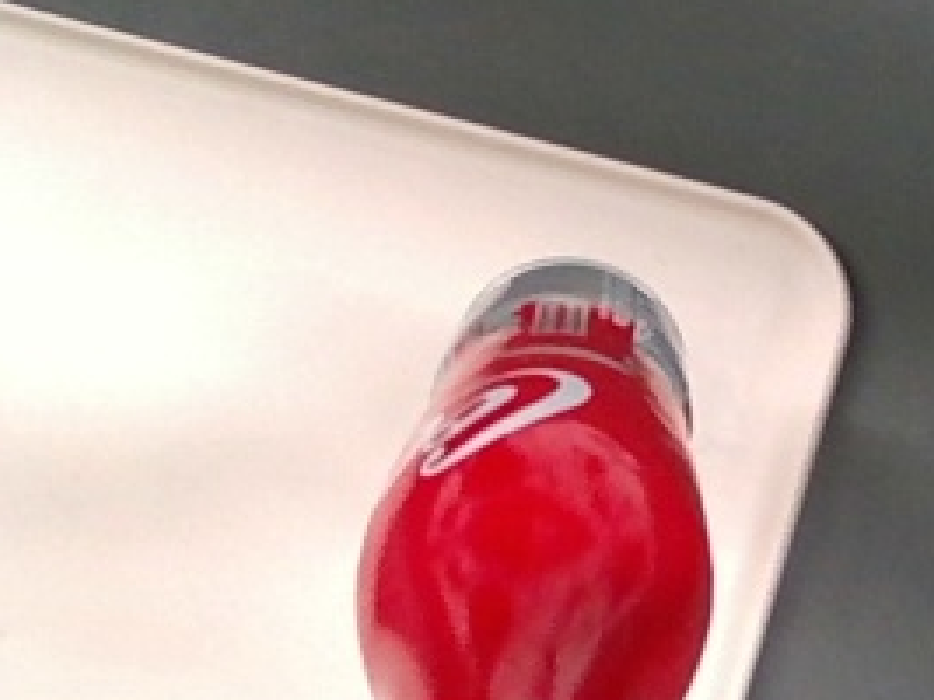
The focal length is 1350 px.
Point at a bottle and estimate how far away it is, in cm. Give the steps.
Location: (526, 540)
Opposite edges: (365, 670), (691, 681)
Apparent size = sqrt((691 - 365)^2 + (681 - 670)^2) = 326 px
Physical size: about 4.3 cm
Distance = focal length * physical size / apparent size = 1350 * 4.3 / 326 = 17.8 cm
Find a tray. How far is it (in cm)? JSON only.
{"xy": [33, 421], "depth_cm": 45.6}
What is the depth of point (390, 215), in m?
0.446
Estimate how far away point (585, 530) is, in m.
0.176
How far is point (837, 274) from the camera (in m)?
0.427
